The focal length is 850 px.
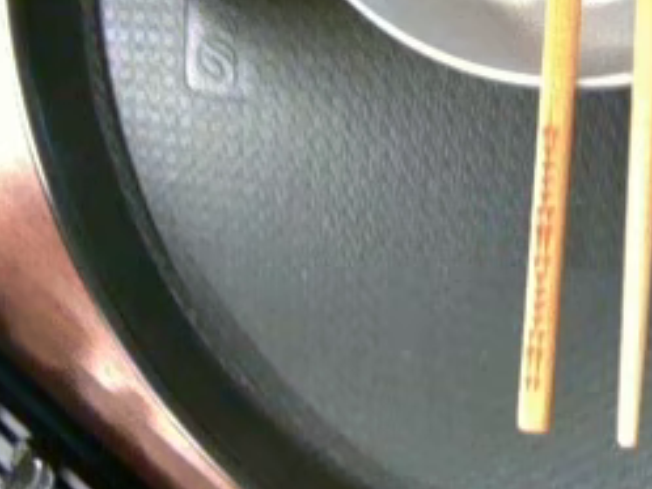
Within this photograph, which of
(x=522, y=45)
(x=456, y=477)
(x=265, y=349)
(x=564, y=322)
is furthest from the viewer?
(x=265, y=349)

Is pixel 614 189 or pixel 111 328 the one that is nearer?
pixel 614 189

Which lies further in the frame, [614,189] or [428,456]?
[428,456]

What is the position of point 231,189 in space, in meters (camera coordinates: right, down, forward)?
(-0.030, -0.018, 0.290)

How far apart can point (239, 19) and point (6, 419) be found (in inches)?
7.68

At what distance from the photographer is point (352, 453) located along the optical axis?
287 millimetres

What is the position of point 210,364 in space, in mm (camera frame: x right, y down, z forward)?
(-39, 42, 310)

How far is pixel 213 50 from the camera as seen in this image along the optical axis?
280 mm

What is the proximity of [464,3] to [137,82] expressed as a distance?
129mm

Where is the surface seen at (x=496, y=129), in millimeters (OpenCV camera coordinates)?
(48, -32, 231)

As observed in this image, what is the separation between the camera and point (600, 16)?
0.659ft

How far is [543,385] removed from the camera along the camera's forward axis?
0.652 feet

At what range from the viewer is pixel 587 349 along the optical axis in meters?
0.230

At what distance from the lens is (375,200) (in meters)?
0.259

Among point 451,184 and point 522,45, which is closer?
point 522,45

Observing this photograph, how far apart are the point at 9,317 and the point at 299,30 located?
0.641 feet

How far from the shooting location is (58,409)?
37.2 cm

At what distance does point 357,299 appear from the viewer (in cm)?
27.1

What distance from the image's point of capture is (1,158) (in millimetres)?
358

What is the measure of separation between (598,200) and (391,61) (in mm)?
72

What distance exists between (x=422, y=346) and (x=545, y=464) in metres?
0.051

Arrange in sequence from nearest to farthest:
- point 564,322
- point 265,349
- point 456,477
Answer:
point 564,322 < point 456,477 < point 265,349

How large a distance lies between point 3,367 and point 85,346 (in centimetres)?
4.8
